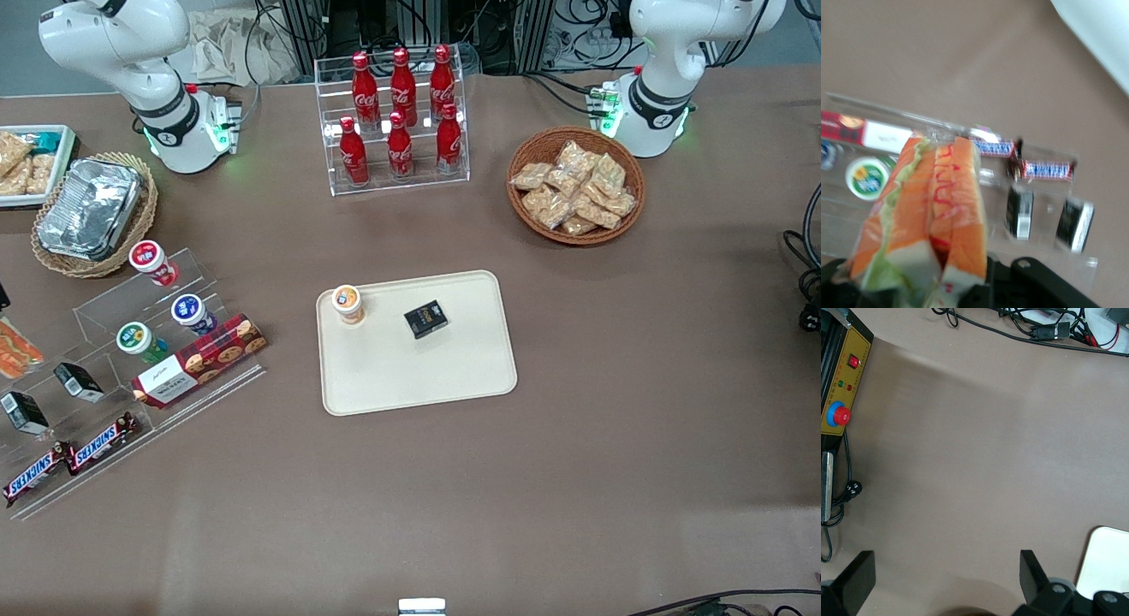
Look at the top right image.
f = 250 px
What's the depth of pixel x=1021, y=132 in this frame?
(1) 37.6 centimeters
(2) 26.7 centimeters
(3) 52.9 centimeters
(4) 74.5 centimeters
3
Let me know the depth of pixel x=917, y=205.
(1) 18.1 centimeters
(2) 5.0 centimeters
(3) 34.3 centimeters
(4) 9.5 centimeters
4
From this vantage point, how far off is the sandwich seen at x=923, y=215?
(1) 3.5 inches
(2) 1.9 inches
1
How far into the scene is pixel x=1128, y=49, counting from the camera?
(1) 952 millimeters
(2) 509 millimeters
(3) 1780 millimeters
2
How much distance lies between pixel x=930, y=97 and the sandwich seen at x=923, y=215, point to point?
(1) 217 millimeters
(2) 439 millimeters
2
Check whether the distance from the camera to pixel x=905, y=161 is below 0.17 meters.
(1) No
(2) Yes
2
